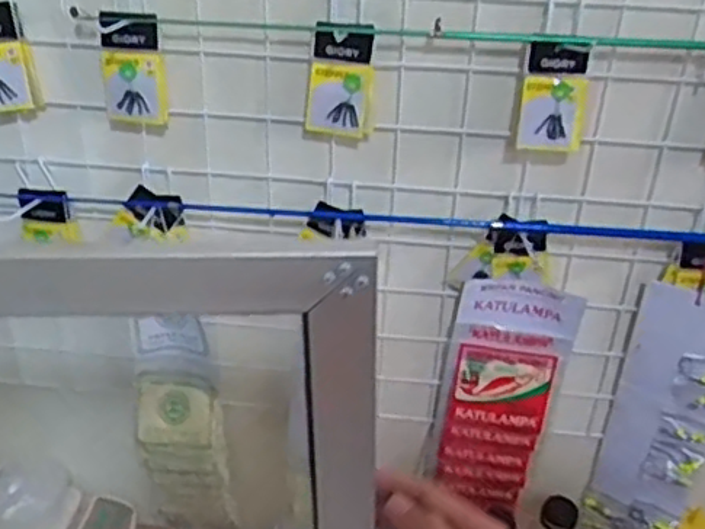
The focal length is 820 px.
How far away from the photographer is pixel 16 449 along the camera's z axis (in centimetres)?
99.3

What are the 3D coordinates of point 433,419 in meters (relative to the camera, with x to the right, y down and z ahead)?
(0.089, 0.169, 0.894)

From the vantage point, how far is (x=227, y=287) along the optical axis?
0.337 metres

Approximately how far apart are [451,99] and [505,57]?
6.0 cm

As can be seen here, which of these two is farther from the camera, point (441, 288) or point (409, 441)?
point (409, 441)

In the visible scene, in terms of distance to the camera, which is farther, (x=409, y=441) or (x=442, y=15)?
(x=409, y=441)

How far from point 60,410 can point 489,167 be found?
1.899 ft

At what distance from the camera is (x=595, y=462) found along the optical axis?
89.6 cm

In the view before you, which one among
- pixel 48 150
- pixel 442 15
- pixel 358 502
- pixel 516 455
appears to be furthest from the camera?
pixel 516 455

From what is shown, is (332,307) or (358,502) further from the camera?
(358,502)

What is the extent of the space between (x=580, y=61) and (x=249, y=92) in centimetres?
28.0

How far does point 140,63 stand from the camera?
688mm

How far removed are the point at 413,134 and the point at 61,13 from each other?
0.316m

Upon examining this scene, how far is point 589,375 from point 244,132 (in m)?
0.421

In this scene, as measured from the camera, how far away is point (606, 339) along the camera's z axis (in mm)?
810

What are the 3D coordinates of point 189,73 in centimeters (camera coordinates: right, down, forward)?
(-14.2, -16.7, 71.1)

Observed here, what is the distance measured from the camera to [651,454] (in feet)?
2.765

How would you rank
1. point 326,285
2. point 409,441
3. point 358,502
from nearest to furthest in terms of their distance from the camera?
point 326,285 < point 358,502 < point 409,441

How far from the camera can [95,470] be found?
3.265 feet

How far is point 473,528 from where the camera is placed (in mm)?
475

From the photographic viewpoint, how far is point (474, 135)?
2.360 ft

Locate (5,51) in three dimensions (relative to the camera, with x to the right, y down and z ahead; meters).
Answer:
(-0.293, -0.179, 0.688)

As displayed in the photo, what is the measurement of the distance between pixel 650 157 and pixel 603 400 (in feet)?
0.908
